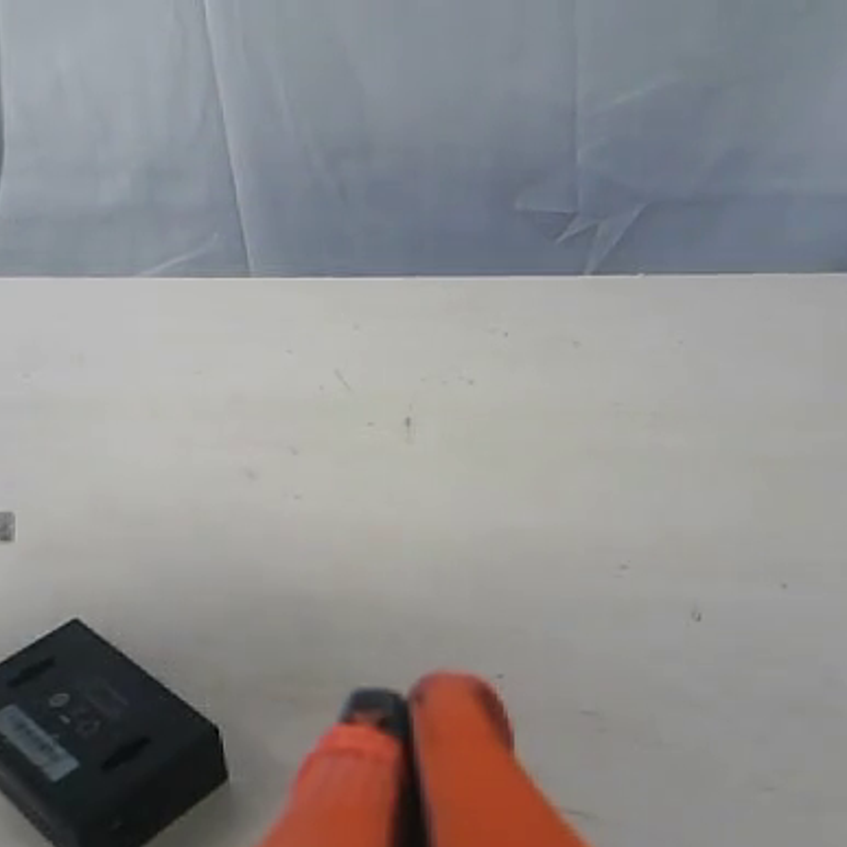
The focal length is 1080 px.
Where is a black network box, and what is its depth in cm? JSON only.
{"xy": [88, 745], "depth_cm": 34.1}
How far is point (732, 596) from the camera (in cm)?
41.6
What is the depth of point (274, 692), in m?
0.39
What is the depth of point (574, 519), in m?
0.46
